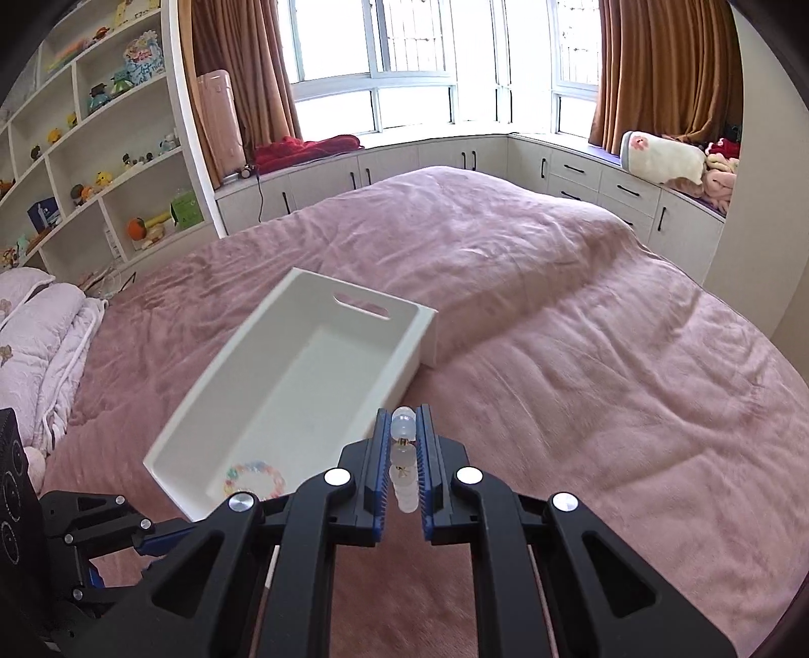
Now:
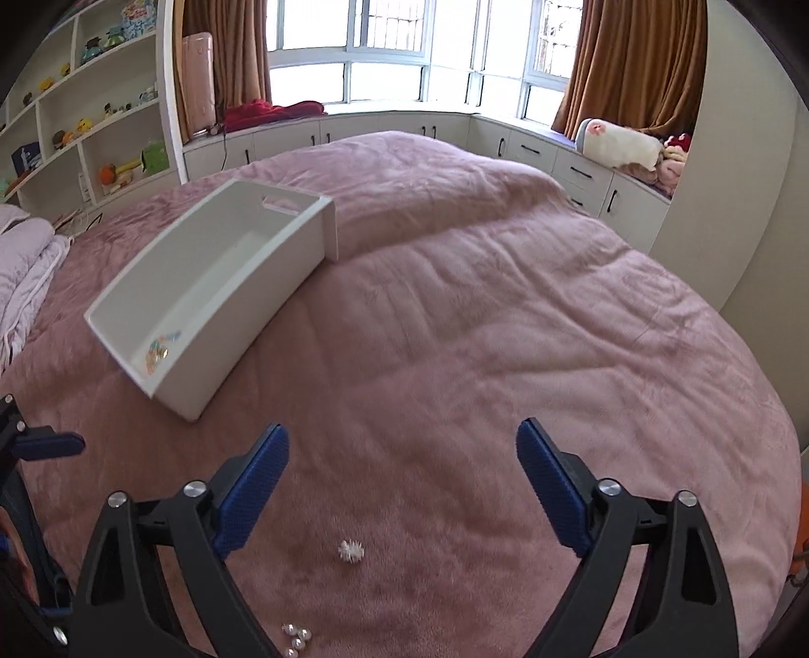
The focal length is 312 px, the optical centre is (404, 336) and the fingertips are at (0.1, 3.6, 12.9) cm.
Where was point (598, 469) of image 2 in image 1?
[686, 562]
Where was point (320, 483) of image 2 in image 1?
[453, 624]
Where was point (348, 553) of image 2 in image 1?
out of view
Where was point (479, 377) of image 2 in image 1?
[595, 496]
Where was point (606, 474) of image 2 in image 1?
[690, 567]
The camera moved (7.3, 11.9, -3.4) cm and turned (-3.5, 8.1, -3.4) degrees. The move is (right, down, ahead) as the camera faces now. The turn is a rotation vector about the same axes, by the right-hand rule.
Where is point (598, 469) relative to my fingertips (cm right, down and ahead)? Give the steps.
Match in image 1: (686, 562)
Lens distortion: too large to triangulate
Depth ≈ 24.6 cm
Right of the camera ≈ 19.4 cm
Down from the camera ≈ 13.3 cm
From the fingertips = (right, down, depth) − fingertips = (19.4, 13.3, 24.6) − (0.1, 3.6, 12.9) = (19.3, 9.7, 11.7) cm
Would the fingertips close on that exact spot? no
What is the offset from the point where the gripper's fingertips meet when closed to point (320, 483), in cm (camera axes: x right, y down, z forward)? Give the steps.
Match in image 1: (453, 624)
Lens distortion: too large to triangulate
Depth ≈ 23.9 cm
Right of the camera ≈ -7.3 cm
Down from the camera ≈ 12.6 cm
From the fingertips = (right, down, depth) − fingertips = (-7.3, 12.6, 23.9) − (0.1, 3.6, 12.9) = (-7.4, 9.0, 11.0) cm
Would the fingertips close on that exact spot? no
